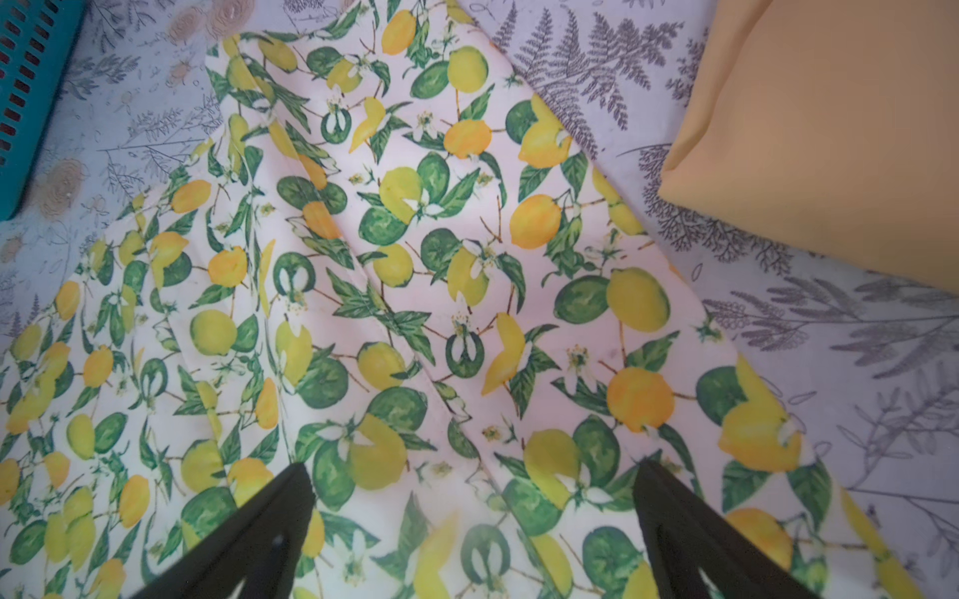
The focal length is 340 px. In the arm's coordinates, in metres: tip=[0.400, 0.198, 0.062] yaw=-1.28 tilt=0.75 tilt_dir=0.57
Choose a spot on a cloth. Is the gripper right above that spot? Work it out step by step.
Cloth: at (800, 154)
Spot straight below the gripper: (498, 450)
Offset right in the picture: about 0.103 m
Offset up in the picture: about 0.090 m
Picture right, in the arm's axes = (cos(yaw), sin(yaw)) = (cos(-1.28), sin(-1.28)) = (0.287, -0.958)
Picture up, in the arm's axes = (-sin(yaw), cos(yaw)) = (0.958, 0.287)
Move = offset right * picture right + offset up * picture up = 0.103 * (0.287, -0.958) + 0.090 * (0.958, 0.287) = (0.116, -0.073) m
Goal = tip + move = (0.400, 0.198) + (0.116, -0.073) = (0.516, 0.125) m
Distance to move = sqrt(0.116^2 + (-0.073)^2) = 0.137 m
Lined up (within 0.02 m)? 0.137 >= 0.02, so no
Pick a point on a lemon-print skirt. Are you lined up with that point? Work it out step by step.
Lemon-print skirt: at (387, 298)
Spot straight below the gripper: (498, 450)
Offset right in the picture: about -0.053 m
Offset up in the picture: about 0.063 m
Picture right, in the arm's axes = (cos(yaw), sin(yaw)) = (cos(-1.28), sin(-1.28)) = (0.287, -0.958)
Picture up, in the arm's axes = (-sin(yaw), cos(yaw)) = (0.958, 0.287)
Move = offset right * picture right + offset up * picture up = -0.053 * (0.287, -0.958) + 0.063 * (0.958, 0.287) = (0.045, 0.069) m
Goal = tip + move = (0.400, 0.198) + (0.045, 0.069) = (0.445, 0.267) m
Distance to move = sqrt(0.045^2 + 0.069^2) = 0.082 m
Lined up (within 0.02 m)? 0.082 >= 0.02, so no
